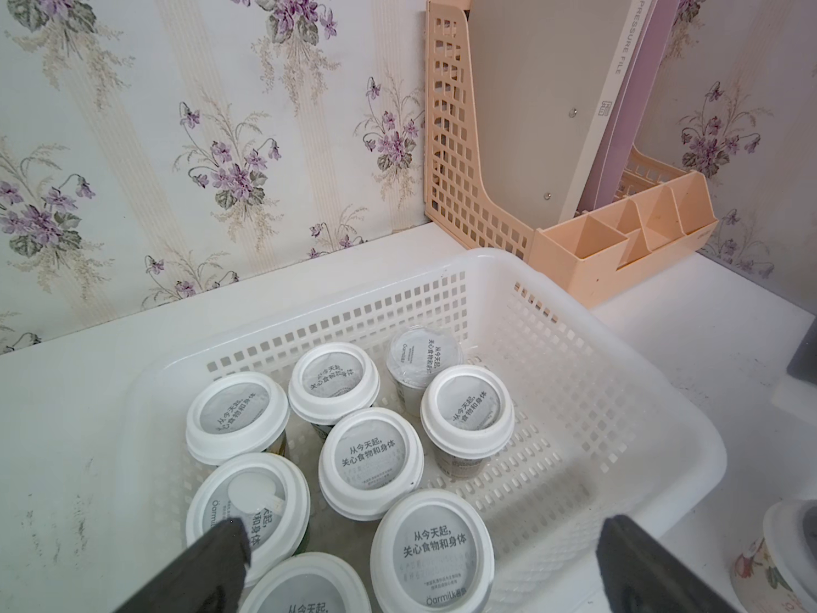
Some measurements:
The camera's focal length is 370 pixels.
Does the basket at (579, 370) appear on the right-hand side relative to the gripper? Answer: yes
if the hand moves 10 centimetres straight ahead, does it still fall short of the basket at (579, 370) Answer: yes
